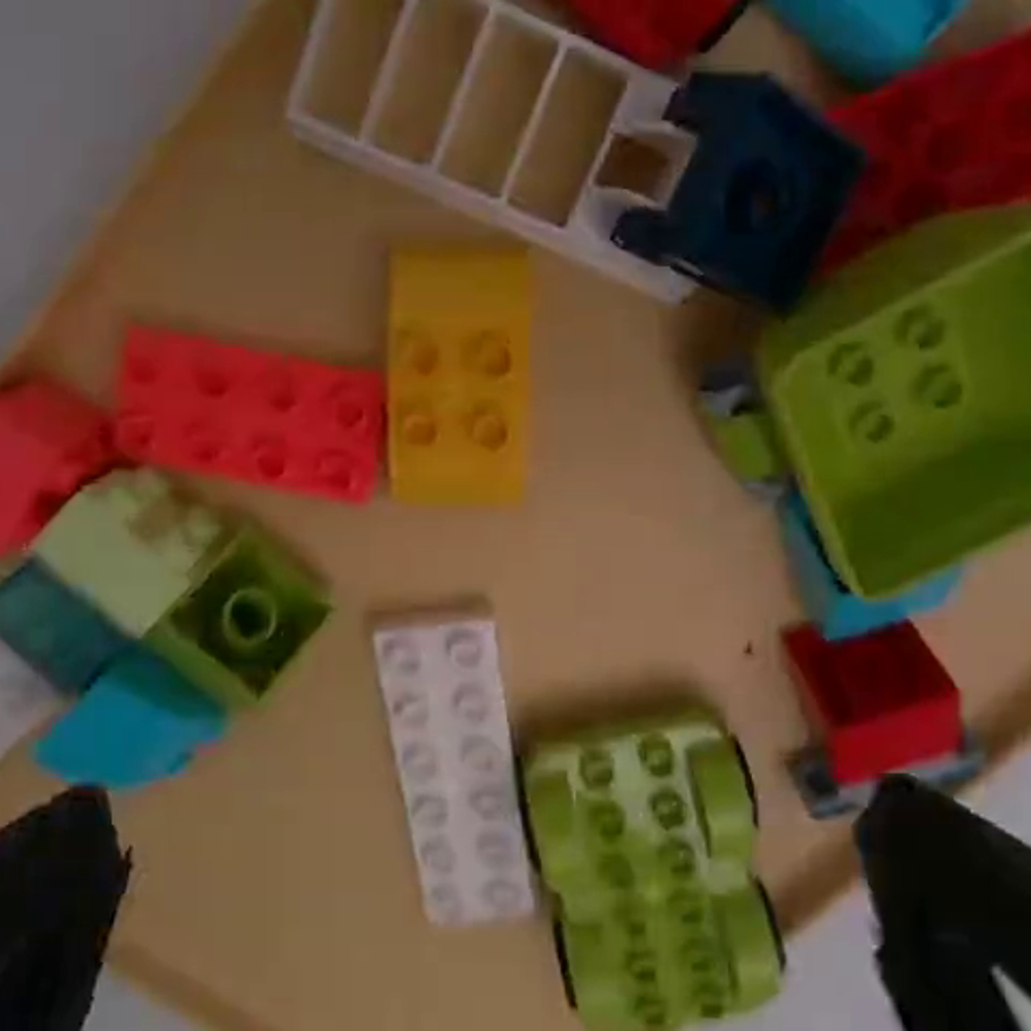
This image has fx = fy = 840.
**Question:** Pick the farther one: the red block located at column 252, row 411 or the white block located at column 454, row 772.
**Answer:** The white block, it's more distant.

